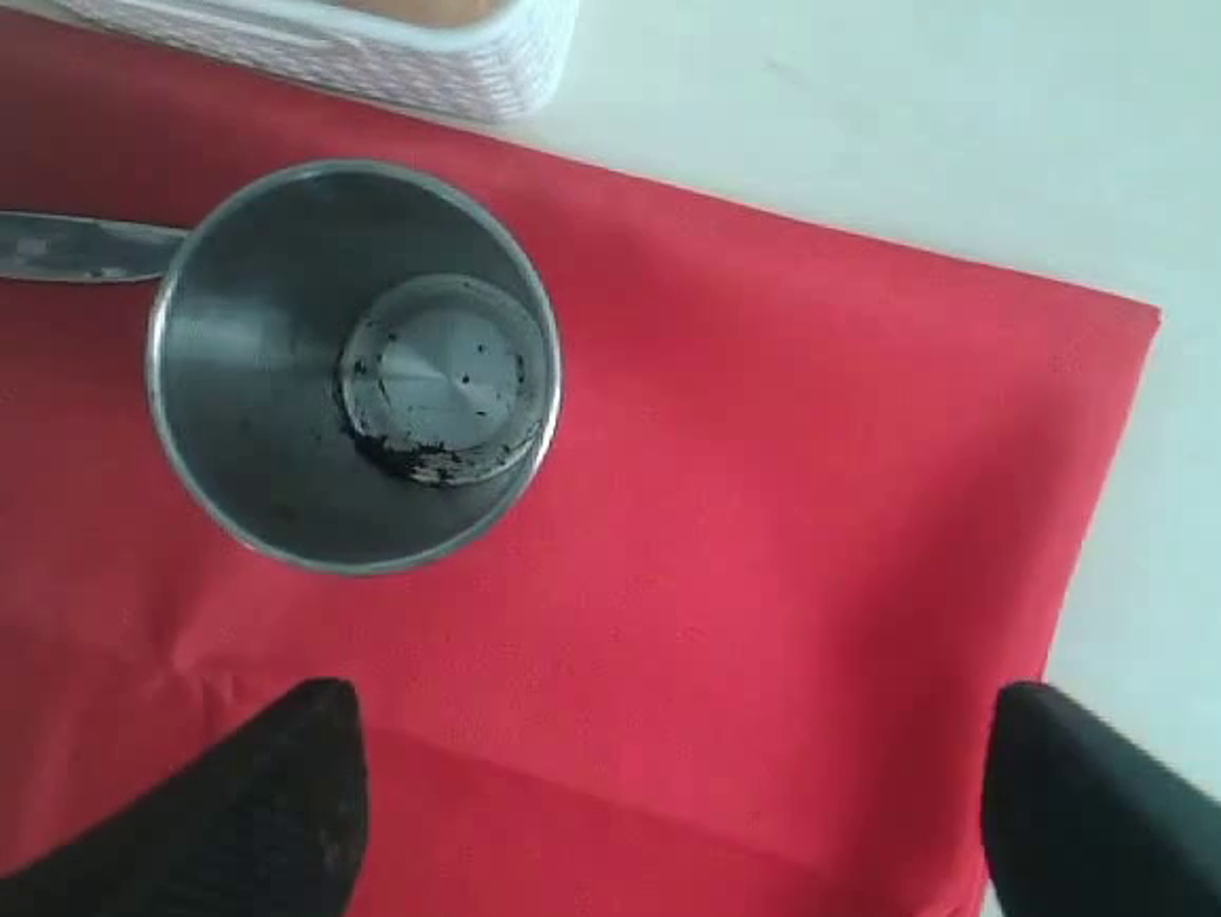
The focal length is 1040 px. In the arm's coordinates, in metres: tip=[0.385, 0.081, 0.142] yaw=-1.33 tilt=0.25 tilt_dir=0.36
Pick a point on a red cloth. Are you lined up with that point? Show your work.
Red cloth: pixel (679, 717)
Going straight down, the gripper lands at: (676, 522)
Error right in the image ≈ 0.002 m
Error up in the image ≈ -0.052 m
Image right, in the arm's axes = (cos(yaw), sin(yaw)) = (cos(-1.33), sin(-1.33)) = (0.238, -0.971)
Image up, in the arm's axes = (-sin(yaw), cos(yaw)) = (0.971, 0.238)
Move = error right · image right + error up · image up = 0.002 · (0.238, -0.971) + (-0.052) · (0.971, 0.238) = (-0.050, -0.014) m
Goal = tip + move = (0.385, 0.081) + (-0.050, -0.014) = (0.335, 0.067) m
Distance to move = √((-0.050)² + (-0.014)²) = 0.052 m
Lined up (within 0.02 m)? 0.052 ≥ 0.02, so no
